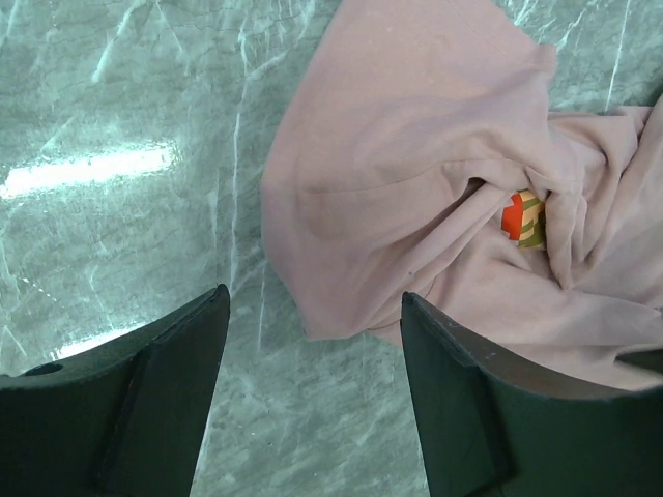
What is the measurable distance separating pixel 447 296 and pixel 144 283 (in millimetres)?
199

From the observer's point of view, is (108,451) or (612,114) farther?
(612,114)

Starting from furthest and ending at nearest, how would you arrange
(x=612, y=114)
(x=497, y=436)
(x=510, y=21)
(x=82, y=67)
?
(x=612, y=114) → (x=510, y=21) → (x=82, y=67) → (x=497, y=436)

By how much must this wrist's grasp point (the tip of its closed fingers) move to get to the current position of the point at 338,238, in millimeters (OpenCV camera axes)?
(11, -25, 103)

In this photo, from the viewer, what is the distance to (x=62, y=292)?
228 mm

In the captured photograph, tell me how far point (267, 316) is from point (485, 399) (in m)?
0.209

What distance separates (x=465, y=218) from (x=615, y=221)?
0.540 ft

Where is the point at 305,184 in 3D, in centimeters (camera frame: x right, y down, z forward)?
(-1.5, -4.0, 24.6)

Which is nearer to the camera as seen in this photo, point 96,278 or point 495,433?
point 495,433

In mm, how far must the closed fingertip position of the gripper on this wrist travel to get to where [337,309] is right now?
101

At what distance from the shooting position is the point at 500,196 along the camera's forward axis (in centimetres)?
26.2

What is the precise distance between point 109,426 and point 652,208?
44.4 centimetres

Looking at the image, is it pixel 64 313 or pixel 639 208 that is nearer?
pixel 64 313

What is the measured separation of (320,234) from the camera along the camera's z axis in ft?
0.823

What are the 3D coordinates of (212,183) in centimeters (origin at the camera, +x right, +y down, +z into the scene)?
(-7.1, -4.1, 24.5)

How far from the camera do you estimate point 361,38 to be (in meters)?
0.260

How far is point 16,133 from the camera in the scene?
21.1cm

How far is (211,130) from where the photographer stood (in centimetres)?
24.1

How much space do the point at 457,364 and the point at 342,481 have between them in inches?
10.47

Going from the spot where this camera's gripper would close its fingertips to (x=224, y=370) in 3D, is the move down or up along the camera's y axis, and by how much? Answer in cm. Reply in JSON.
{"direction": "down", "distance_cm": 6.0}

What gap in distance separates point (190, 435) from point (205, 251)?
0.152m

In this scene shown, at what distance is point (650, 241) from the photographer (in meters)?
0.369

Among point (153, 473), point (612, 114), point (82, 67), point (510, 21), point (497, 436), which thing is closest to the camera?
point (497, 436)

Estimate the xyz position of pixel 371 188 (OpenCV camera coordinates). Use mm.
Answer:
(25, -38, 249)

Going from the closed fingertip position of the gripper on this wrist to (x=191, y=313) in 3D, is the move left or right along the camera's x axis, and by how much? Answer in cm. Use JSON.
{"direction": "left", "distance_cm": 3.4}

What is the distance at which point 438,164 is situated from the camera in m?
0.248

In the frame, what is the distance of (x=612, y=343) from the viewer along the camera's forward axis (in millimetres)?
335
